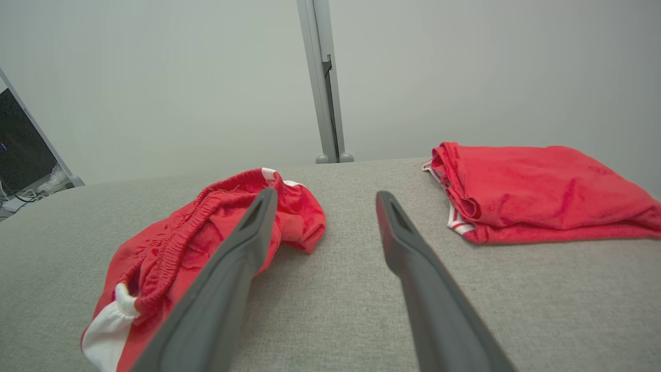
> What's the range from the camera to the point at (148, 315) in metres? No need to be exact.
0.17
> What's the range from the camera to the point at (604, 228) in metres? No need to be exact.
0.22
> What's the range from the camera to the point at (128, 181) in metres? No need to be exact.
0.52
